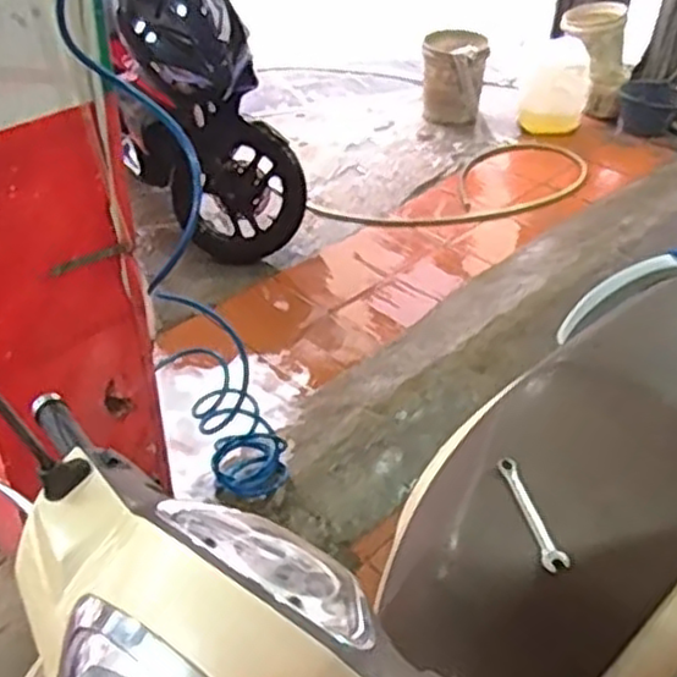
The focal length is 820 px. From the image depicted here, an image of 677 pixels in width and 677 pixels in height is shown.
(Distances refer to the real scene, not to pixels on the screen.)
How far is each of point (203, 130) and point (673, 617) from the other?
215.3cm

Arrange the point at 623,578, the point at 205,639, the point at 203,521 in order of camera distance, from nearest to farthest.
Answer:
the point at 205,639
the point at 203,521
the point at 623,578

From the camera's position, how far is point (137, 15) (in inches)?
100.59

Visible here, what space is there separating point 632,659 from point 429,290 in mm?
1889

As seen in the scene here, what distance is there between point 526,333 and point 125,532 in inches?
79.19

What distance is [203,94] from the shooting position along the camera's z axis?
263.5cm

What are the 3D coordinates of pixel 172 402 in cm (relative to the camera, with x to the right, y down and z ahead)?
(-50.7, 19.5, 248.2)

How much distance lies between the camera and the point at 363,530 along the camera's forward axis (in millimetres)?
2008

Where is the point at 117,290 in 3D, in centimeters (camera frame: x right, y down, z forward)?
(-40.4, -8.8, 147.7)

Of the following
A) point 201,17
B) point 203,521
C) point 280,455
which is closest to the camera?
point 203,521

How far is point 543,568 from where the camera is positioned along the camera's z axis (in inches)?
38.70

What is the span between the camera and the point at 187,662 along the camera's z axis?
606mm

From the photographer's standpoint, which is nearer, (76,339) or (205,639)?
(205,639)

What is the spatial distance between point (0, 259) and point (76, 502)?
753mm

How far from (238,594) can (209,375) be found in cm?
192.4

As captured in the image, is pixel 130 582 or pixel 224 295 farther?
pixel 224 295

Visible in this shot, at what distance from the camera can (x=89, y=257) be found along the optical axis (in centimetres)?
141.4

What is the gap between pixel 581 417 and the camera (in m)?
1.163

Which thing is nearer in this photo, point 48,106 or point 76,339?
point 48,106

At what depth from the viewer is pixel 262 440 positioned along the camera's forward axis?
6.619 feet

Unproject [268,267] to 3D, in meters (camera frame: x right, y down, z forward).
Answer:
(-0.251, -0.253, 2.883)

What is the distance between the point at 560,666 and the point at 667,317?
559 millimetres

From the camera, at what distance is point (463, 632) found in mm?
972
